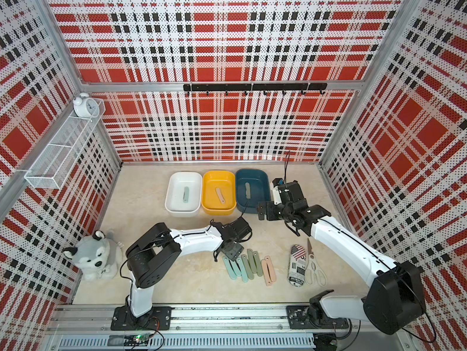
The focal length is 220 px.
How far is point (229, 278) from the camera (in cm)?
84.0
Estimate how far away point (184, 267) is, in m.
0.87
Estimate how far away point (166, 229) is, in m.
0.52
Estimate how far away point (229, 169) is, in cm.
121.5
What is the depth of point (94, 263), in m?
0.71
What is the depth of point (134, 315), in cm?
61.4
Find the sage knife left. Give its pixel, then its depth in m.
(246, 265), 0.862 m
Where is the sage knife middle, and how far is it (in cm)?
(251, 261), 87.1 cm
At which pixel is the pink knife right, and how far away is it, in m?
(270, 279), 0.826 m
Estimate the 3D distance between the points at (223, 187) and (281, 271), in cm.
47.2
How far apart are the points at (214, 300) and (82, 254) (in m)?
0.48
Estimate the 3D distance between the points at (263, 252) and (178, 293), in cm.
37.5
